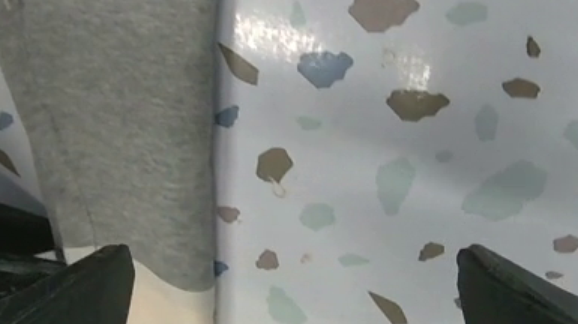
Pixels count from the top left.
<question>How far is the grey cloth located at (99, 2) in front of your fingers, counting only the gripper's forward direction?</question>
<answer>~4.1 inches</answer>
<question>Left or right: which way must the jaws travel to line up with the grey cloth?</question>
<answer>Left</answer>
